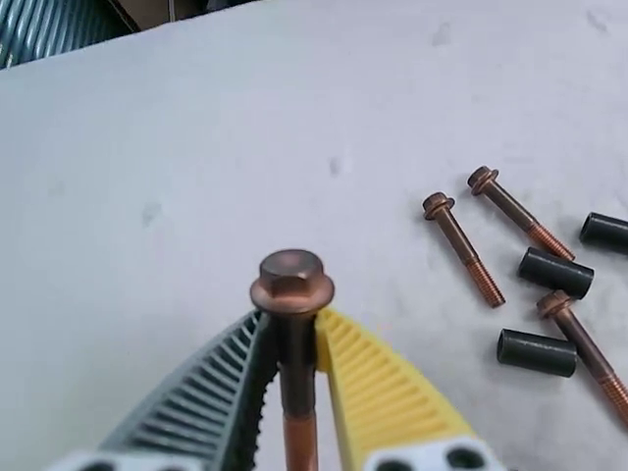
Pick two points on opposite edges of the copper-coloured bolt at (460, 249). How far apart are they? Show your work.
Real span ≈ 7.0 cm
Opposite edges: (432, 194), (488, 304)
Apparent span = √((488 − 432)² + (304 − 194)²) = 123 px
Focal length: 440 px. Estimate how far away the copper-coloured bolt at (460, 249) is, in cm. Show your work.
Depth = focal length × real span / apparent span = 440 × 7.0 / 123 = 25.0 cm
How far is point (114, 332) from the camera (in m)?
0.281
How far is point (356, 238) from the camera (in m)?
0.272
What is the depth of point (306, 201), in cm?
29.1
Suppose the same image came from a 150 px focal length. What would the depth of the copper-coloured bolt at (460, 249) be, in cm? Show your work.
Depth = focal length × real span / apparent span = 150 × 7.0 / 123 = 8.5 cm
